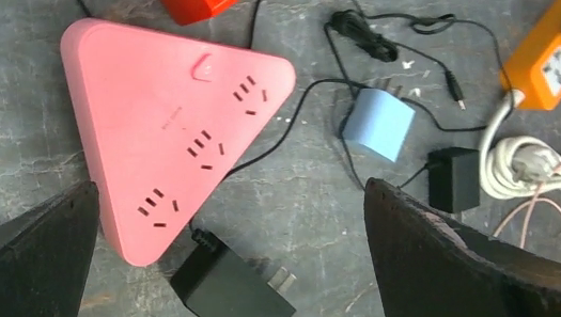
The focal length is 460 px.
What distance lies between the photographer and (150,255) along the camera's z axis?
25.5 centimetres

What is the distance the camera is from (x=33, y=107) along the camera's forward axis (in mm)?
238

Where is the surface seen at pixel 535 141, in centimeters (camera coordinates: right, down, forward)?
(22.9, -1.6, 43.8)

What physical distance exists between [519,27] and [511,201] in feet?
0.542

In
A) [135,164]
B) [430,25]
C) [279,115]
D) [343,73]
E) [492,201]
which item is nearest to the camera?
[135,164]

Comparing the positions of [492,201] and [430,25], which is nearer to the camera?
[430,25]

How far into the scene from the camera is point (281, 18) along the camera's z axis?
1.015ft

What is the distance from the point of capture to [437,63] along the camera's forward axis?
0.392 m

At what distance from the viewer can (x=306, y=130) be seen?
33.4cm

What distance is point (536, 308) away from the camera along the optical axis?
0.069 metres

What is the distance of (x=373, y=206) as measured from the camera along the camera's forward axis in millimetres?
143

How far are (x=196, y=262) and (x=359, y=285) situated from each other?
15.3 cm

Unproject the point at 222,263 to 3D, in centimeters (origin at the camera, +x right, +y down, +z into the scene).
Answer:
(-3.5, 6.3, 27.9)

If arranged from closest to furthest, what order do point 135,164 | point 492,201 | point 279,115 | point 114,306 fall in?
point 135,164
point 114,306
point 279,115
point 492,201

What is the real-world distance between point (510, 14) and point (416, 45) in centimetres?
11.9

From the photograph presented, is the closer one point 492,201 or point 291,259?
point 291,259

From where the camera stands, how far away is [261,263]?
332 mm

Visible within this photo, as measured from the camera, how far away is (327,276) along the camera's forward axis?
0.365 meters

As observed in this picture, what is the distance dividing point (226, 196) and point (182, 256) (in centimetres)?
4.8

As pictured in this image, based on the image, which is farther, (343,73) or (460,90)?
(460,90)

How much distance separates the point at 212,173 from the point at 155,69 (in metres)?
0.070

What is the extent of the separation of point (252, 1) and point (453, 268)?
243 mm

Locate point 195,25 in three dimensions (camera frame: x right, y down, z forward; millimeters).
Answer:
(-53, -83, 279)
